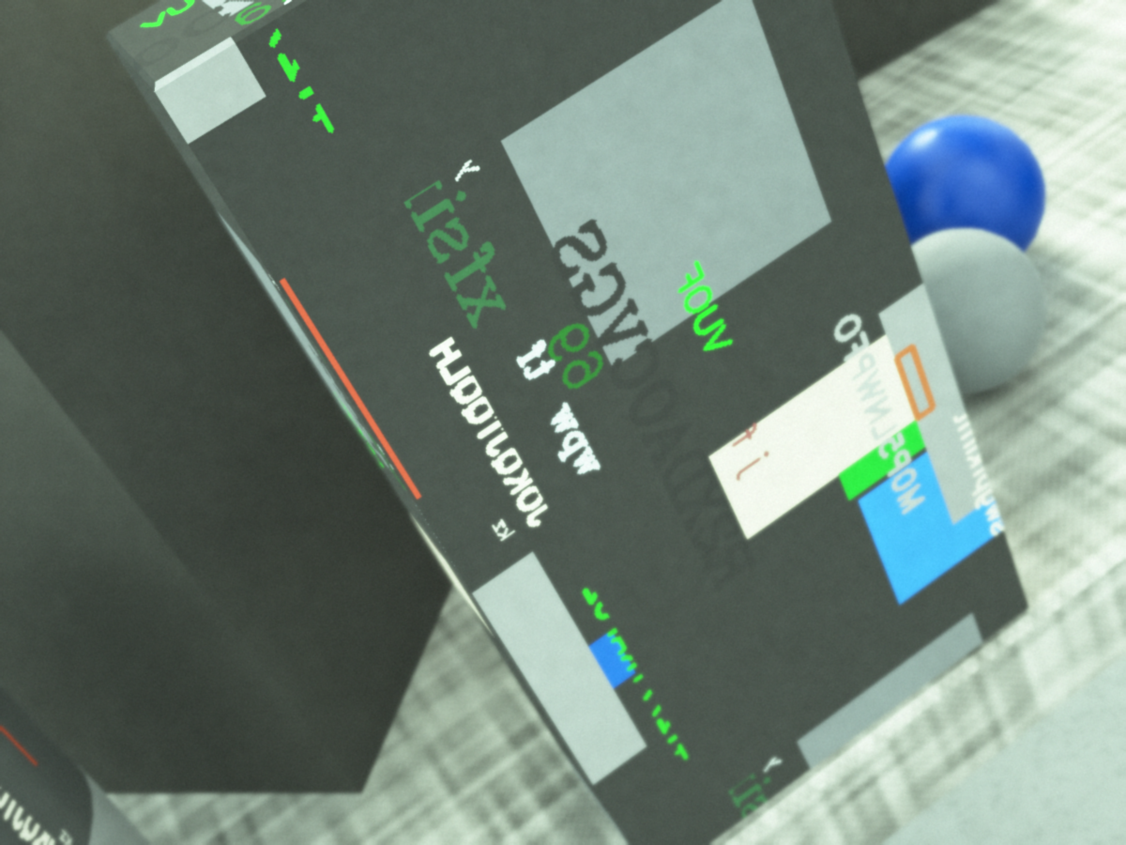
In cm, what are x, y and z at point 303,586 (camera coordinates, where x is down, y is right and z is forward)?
(3.7, -5.9, 33.9)

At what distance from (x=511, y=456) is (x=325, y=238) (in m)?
0.050

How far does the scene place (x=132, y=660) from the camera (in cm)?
33.8

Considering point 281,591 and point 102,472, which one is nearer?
point 102,472

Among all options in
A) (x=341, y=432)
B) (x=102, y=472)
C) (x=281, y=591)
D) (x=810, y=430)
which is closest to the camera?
(x=810, y=430)

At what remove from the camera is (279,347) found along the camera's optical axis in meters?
0.342

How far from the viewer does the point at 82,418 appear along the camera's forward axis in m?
0.286

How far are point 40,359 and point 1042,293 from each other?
223 mm

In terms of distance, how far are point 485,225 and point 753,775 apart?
13.2cm

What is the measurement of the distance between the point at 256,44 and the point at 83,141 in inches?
4.40

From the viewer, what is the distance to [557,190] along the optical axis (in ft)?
0.738

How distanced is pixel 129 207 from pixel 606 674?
0.136 meters

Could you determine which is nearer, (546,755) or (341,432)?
(546,755)

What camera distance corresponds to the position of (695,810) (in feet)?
0.959

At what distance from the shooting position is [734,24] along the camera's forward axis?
22.6cm

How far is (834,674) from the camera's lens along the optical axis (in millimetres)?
294

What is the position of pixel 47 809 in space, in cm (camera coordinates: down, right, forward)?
(7.2, -9.6, 27.9)

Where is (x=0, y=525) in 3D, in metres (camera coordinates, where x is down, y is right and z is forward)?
(0.022, -0.119, 0.315)

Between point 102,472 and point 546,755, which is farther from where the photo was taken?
point 546,755

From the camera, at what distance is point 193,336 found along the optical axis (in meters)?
0.317

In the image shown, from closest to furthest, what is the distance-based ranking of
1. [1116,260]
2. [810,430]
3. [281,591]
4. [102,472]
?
[810,430] → [102,472] → [281,591] → [1116,260]

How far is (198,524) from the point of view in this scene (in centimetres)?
31.1

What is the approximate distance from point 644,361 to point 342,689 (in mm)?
142
